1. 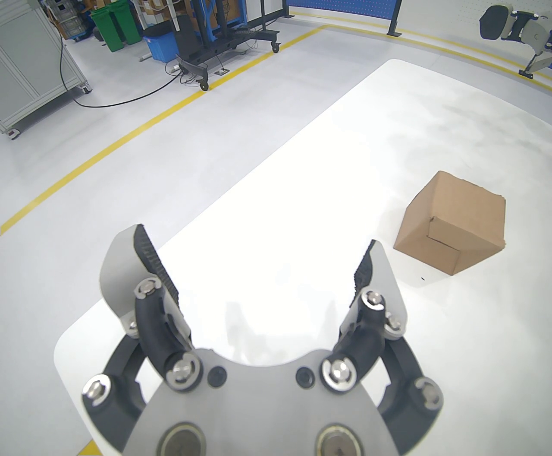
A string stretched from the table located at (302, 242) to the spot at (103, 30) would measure 172 inches.
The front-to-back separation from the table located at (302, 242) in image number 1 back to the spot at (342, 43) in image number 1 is 74 inches.
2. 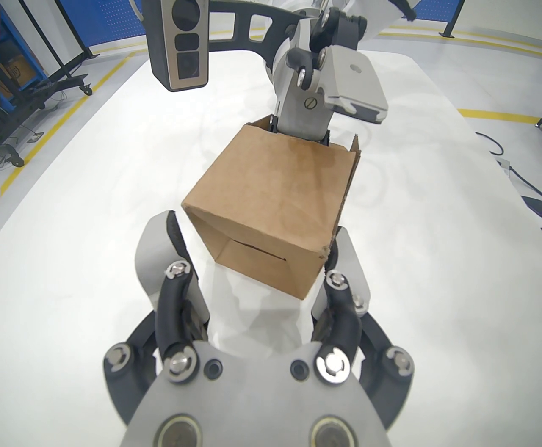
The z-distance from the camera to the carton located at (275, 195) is 4 inches.
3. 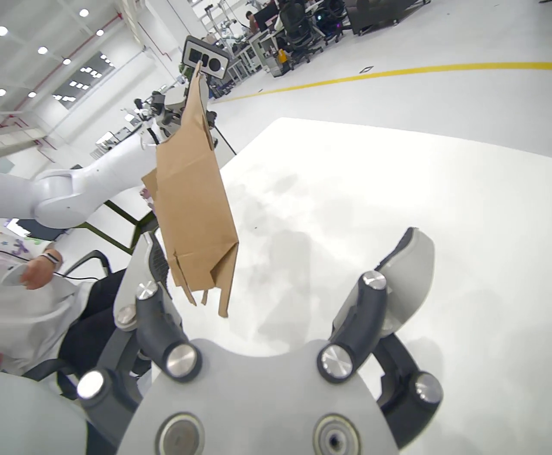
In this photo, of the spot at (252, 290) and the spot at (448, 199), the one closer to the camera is the spot at (448, 199).
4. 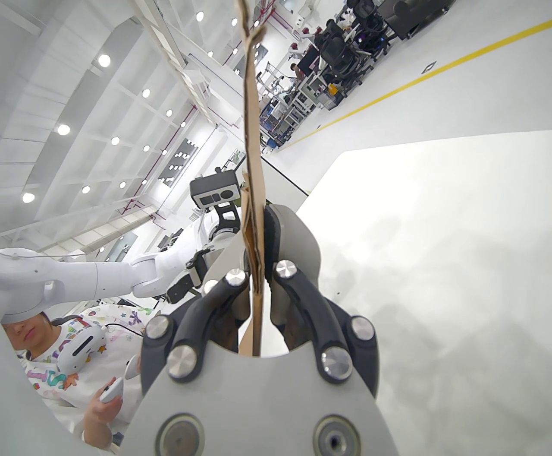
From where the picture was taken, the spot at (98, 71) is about 136 inches away.
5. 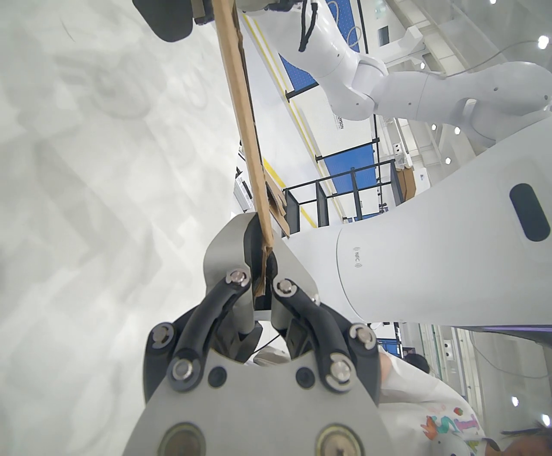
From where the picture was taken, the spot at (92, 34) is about 8 inches away.
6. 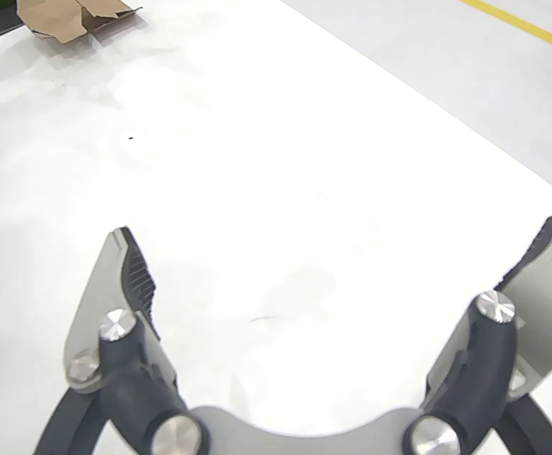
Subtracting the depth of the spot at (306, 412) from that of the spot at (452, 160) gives 3 inches.
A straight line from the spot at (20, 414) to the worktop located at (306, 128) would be 14 inches long.
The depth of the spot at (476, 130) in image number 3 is 39 inches.
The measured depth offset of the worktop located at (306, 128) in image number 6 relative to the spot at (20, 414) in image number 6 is 4 inches.
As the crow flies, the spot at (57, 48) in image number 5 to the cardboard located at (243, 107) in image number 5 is 9 inches.
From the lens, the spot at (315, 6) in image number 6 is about 66 inches away.
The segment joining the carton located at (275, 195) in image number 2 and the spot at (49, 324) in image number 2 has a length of 8 inches.
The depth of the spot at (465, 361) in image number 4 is 6 inches.
